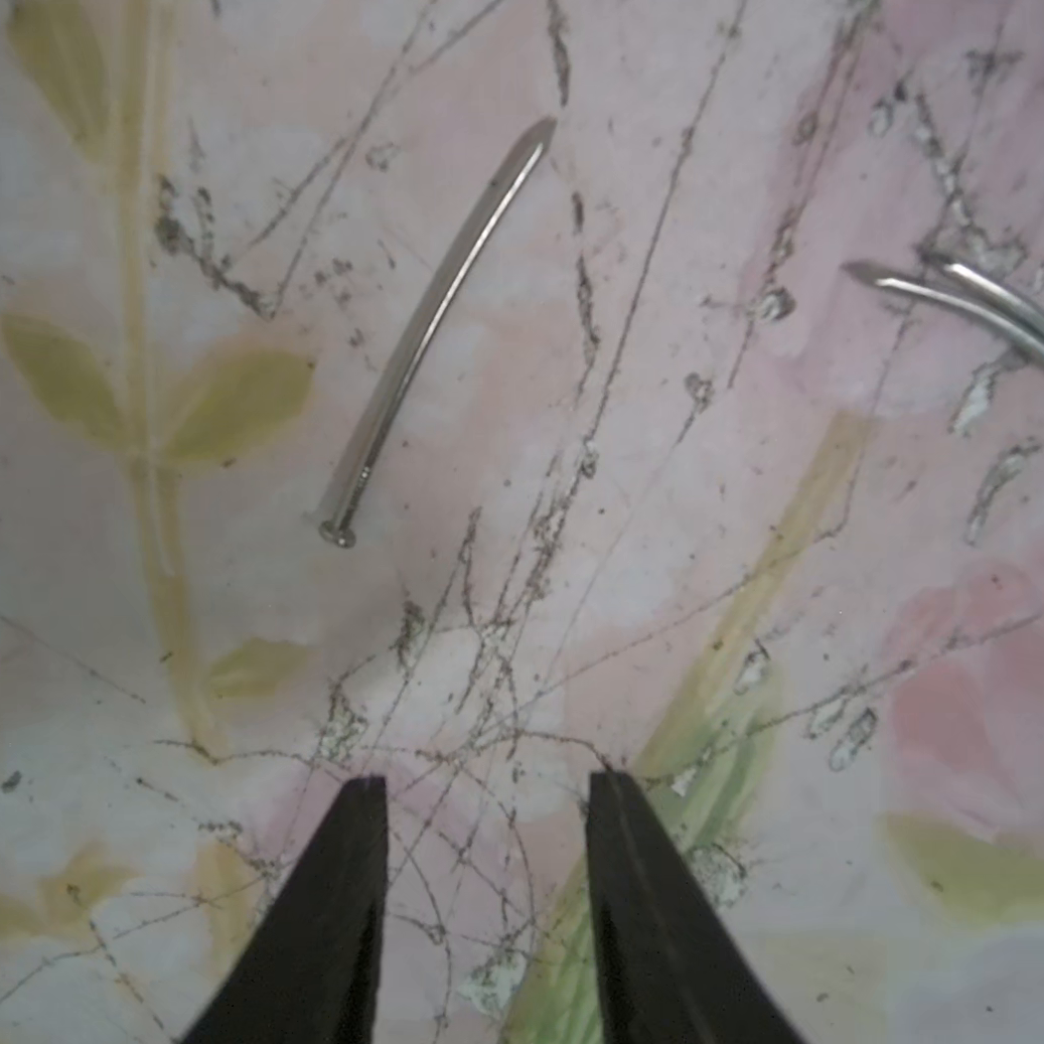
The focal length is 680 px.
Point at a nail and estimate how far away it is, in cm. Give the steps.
Location: (376, 424)
Edges: (328, 540), (529, 127)
Size in the image = √((529 - 328)² + (540 - 127)²) = 459 px
True size ≈ 7.3 cm
Distance from the camera = focal length · true size / size in the image = 680 · 7.3 / 459 = 10.8 cm
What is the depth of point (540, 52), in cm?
10.3
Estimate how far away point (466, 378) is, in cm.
11.7
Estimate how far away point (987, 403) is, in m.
0.12
